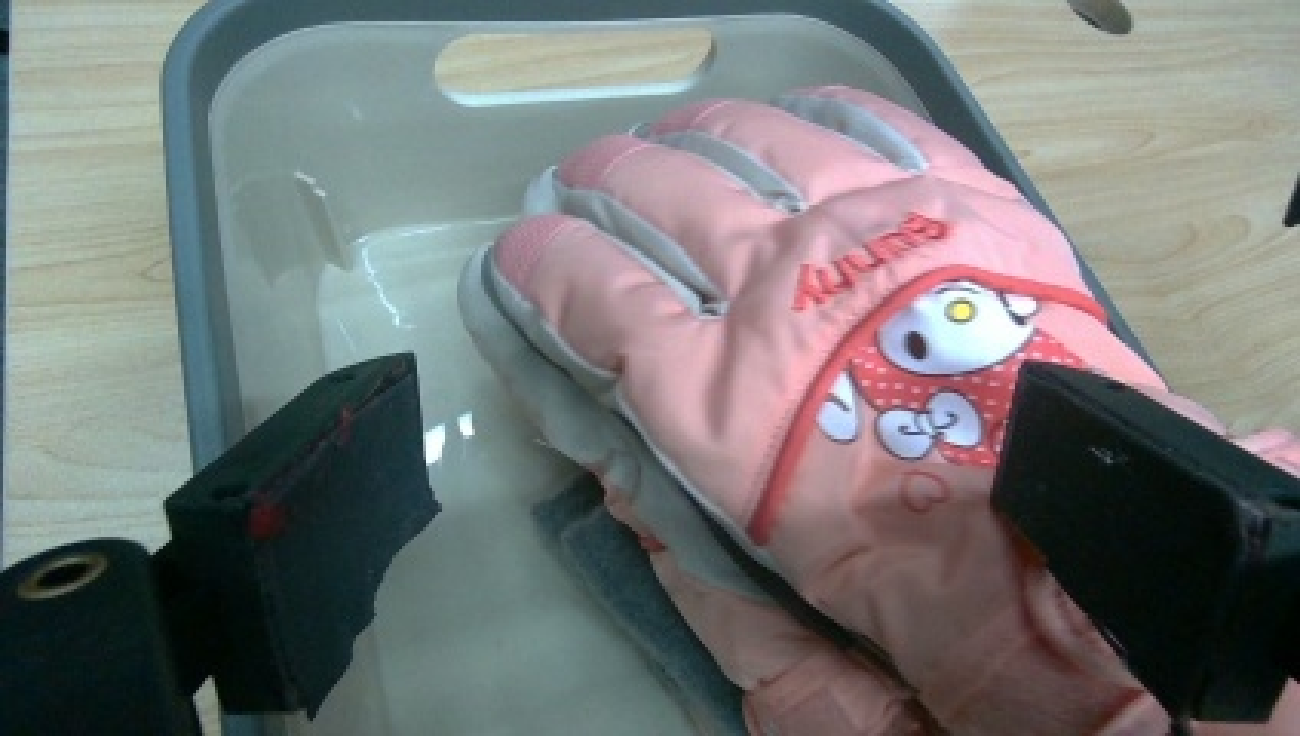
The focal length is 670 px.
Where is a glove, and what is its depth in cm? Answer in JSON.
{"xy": [774, 289], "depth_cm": 10.5}
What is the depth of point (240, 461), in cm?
6.5
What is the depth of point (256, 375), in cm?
12.5
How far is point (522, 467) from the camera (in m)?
0.198
